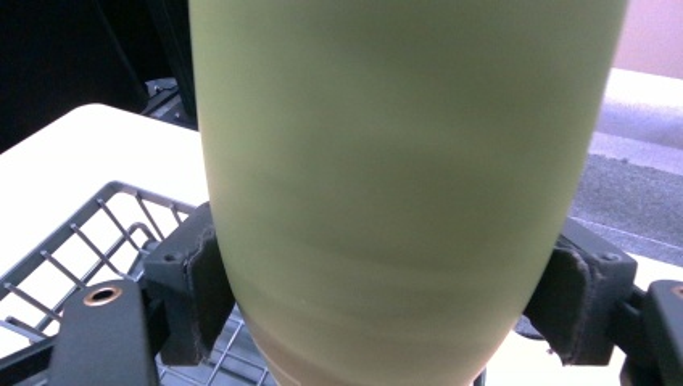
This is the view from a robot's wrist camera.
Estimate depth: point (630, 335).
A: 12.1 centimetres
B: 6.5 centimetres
B
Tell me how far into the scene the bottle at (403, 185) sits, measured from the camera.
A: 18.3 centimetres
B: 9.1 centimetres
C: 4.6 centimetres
C
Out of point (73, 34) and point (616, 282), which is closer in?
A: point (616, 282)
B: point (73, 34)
A
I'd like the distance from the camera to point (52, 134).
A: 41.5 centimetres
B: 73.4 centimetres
A
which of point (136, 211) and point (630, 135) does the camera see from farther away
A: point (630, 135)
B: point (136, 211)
A
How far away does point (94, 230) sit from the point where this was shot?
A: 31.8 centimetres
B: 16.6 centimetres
A
